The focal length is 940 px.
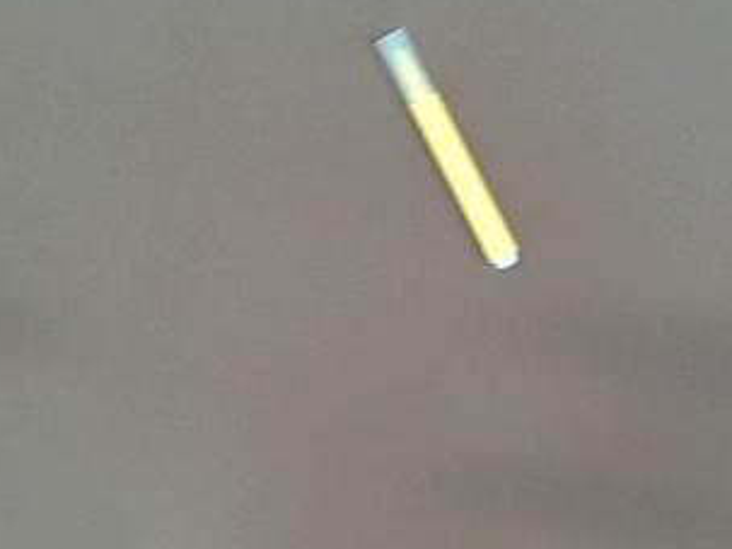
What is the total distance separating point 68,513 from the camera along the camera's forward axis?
568 millimetres

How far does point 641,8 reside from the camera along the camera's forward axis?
0.471 m

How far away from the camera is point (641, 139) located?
48.8 centimetres

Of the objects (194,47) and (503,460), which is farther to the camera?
(503,460)

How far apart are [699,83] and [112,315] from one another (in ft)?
1.104

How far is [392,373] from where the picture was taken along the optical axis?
1.743 ft

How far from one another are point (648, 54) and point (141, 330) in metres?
0.307

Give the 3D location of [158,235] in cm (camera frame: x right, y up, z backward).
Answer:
(-11.1, 2.0, -51.8)

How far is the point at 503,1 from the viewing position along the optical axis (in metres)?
0.475

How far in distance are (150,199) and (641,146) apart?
10.20 inches

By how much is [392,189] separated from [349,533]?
0.694ft

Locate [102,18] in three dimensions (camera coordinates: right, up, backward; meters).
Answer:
(-0.129, 0.125, -0.490)

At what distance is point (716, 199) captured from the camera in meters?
0.493

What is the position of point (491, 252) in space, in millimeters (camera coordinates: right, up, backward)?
(67, 11, -503)

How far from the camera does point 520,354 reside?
52.3cm

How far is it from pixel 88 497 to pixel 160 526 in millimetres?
46

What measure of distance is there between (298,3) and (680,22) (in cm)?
18.9

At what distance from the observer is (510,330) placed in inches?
20.45

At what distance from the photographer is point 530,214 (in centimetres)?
50.2

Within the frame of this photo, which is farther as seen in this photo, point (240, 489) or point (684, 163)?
point (240, 489)
